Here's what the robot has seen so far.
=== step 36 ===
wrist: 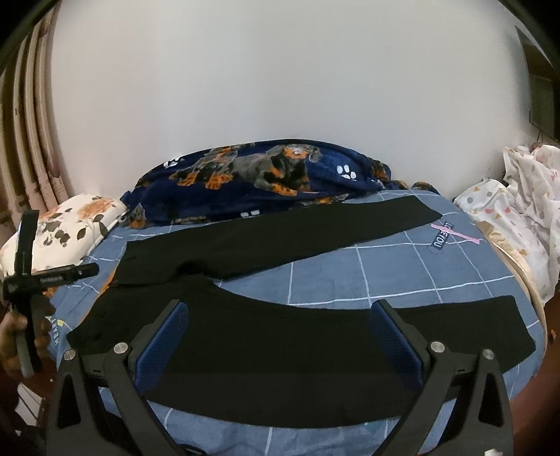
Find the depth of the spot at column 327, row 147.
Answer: 59.5cm
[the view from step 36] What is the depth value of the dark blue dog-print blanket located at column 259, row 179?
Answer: 52.6cm
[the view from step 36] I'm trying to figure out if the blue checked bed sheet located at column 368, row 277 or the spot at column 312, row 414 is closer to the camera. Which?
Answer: the spot at column 312, row 414
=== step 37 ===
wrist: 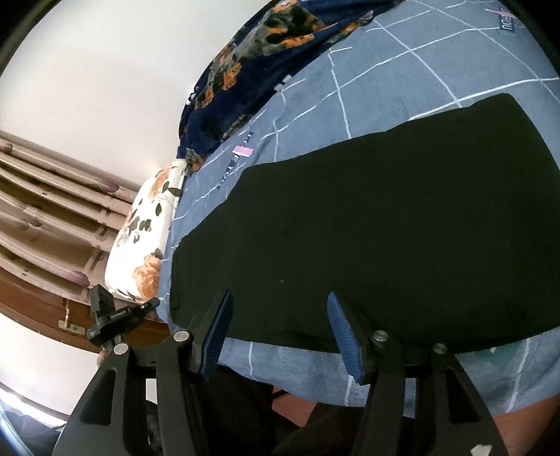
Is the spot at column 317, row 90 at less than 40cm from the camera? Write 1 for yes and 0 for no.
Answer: 1
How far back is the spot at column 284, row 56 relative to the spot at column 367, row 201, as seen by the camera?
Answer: 15.9cm
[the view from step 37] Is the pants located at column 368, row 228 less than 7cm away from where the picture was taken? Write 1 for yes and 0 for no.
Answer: 0
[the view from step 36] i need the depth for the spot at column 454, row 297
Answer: 25.9cm
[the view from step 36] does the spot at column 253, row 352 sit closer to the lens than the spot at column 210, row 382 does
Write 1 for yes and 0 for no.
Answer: 0
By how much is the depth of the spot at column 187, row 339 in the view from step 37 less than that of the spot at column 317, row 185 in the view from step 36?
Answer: 46.7cm
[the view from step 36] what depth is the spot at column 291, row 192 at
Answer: 53.3cm
